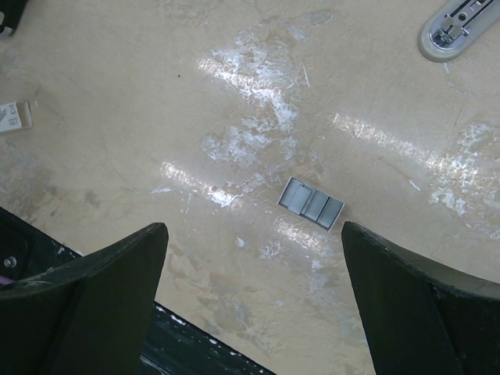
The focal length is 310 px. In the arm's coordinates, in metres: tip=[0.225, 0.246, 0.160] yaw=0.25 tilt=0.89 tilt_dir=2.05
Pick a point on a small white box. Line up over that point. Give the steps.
Small white box: at (14, 113)
Where the gripper would land: (295, 209)
Error right in the image ≈ -0.325 m
Error up in the image ≈ 0.106 m
Image right, in the arm's axes = (cos(yaw), sin(yaw)) = (cos(0.25), sin(0.25)) = (0.969, 0.247)
Image up, in the arm's axes = (-sin(yaw), cos(yaw)) = (-0.247, 0.969)
Move = error right × image right + error up × image up = -0.325 × (0.969, 0.247) + 0.106 × (-0.247, 0.969) = (-0.341, 0.022) m
Target = tip + move = (0.225, 0.246) + (-0.341, 0.022) = (-0.116, 0.268) m
Length of the move = √((-0.341)² + 0.022²) = 0.342 m
Lined up to begin with (within 0.02 m)? 0.342 ≥ 0.02, so no
